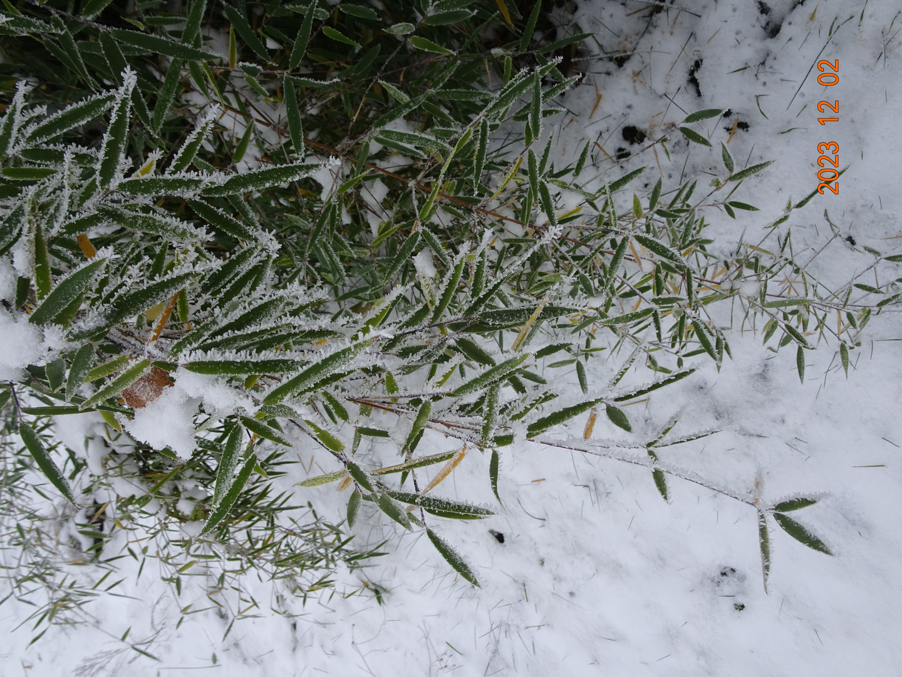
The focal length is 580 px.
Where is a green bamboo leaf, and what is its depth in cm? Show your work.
Position in the image: (262, 178)
Edge pixels: (203, 193), (322, 165)
Size in the image = sqrt((322 - 203)^2 + (193 - 165)^2) = 122 px
Physical size: about 7.6 cm
Distance = focal length * physical size / size in the image = 580 * 7.6 / 122 = 36.1 cm
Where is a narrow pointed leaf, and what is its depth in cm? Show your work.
Position in the image: (230, 496)
Edge pixels: (199, 537), (255, 456)
Size in the image = sqrt((255 - 199)^2 + (537 - 456)^2) = 98 px
Physical size: about 6.2 cm
Distance = focal length * physical size / size in the image = 580 * 6.2 / 98 = 36.7 cm
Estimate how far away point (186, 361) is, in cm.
33.2
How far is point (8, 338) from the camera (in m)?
0.322
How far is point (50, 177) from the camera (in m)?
0.365
